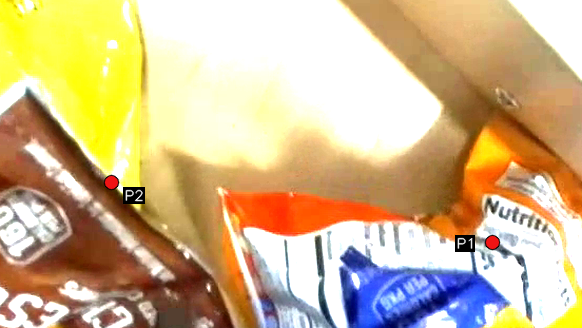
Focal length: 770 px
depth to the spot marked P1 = 8.1 in.
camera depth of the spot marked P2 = 6.8 in.
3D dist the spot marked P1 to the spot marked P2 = 4.0 in.
